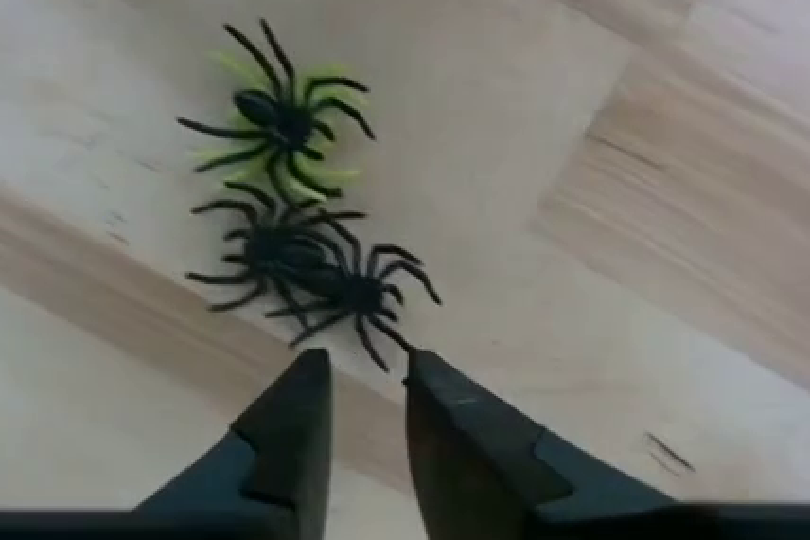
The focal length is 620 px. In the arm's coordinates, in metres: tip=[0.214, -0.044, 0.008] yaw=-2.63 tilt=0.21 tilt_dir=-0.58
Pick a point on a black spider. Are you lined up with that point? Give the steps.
Black spider: pixel (281, 110)
Spot straight below the gripper: (381, 353)
Error right in the picture ≈ -0.020 m
Error up in the picture ≈ 0.048 m
Picture right, in the arm's axes = (cos(yaw), sin(yaw)) = (cos(-2.63), sin(-2.63)) = (-0.872, -0.490)
Picture up, in the arm's axes = (-sin(yaw), cos(yaw)) = (0.490, -0.872)
Move = error right × picture right + error up × picture up = -0.020 × (-0.872, -0.490) + 0.048 × (0.490, -0.872) = (0.041, -0.032) m
Target = tip + move = (0.214, -0.044) + (0.041, -0.032) = (0.255, -0.076) m
Distance to move = √(0.041² + (-0.032)²) = 0.052 m
Lined up (within 0.02 m)? 0.052 ≥ 0.02, so no
